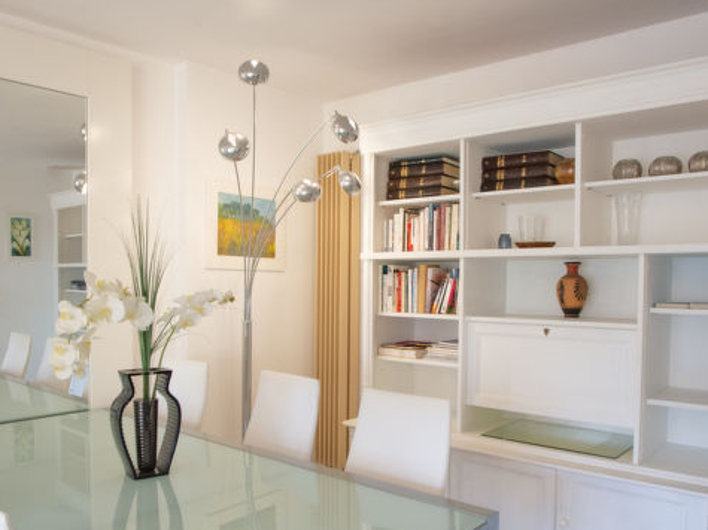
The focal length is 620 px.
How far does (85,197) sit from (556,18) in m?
2.31

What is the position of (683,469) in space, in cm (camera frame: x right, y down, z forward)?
(126, 79, 234)

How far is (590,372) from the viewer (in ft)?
8.50

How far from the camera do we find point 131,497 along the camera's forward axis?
1.66 meters

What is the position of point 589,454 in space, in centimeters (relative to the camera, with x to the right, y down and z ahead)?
(98, 79, 254)

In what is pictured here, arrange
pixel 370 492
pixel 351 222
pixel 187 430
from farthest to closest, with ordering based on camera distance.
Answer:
pixel 351 222
pixel 187 430
pixel 370 492

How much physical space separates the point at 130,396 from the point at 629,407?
1.91 metres

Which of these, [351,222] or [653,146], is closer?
[653,146]

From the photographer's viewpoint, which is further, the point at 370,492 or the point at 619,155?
the point at 619,155

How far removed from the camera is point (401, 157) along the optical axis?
11.3 feet

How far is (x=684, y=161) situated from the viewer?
2700 millimetres

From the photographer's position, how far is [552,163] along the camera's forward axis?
2.85 meters

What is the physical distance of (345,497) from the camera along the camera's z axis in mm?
1681

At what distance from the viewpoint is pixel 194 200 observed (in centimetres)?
324

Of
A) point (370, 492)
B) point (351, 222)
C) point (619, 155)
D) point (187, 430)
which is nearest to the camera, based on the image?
point (370, 492)

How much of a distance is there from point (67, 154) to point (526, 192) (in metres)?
2.17

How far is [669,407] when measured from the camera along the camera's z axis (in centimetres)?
272

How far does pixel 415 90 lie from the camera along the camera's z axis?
11.8ft

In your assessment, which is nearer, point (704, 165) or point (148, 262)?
point (704, 165)

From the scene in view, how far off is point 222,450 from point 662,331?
6.19 ft

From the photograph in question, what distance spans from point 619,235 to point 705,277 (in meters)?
0.40

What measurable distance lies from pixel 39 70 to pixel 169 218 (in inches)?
35.0

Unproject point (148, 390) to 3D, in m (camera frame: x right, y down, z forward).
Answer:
(-0.63, 0.39, 1.86)
